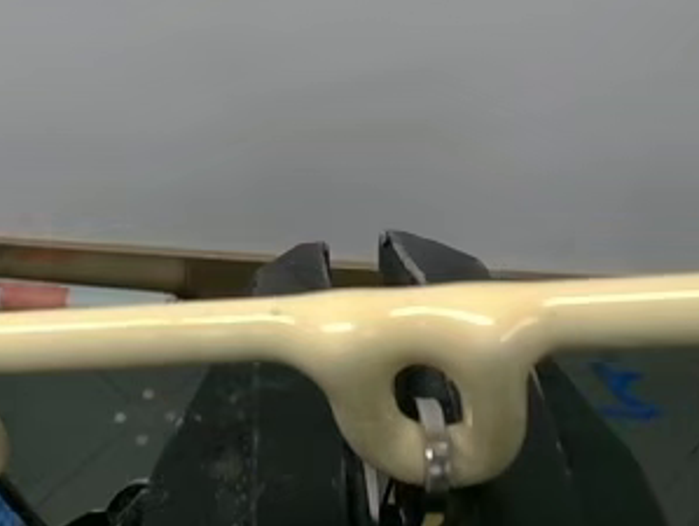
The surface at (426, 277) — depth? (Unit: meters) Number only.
0.081
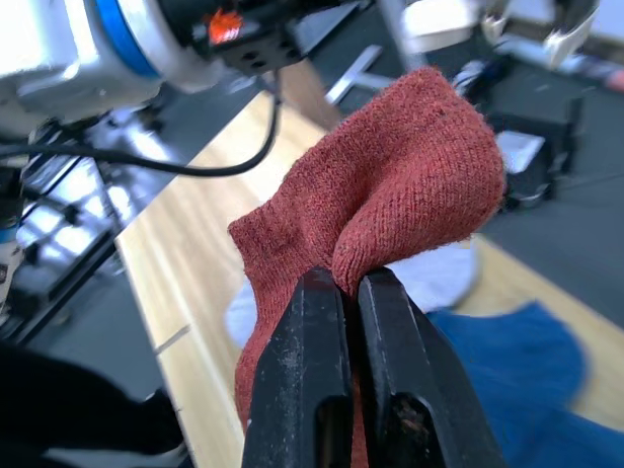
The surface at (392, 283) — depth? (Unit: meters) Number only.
0.079
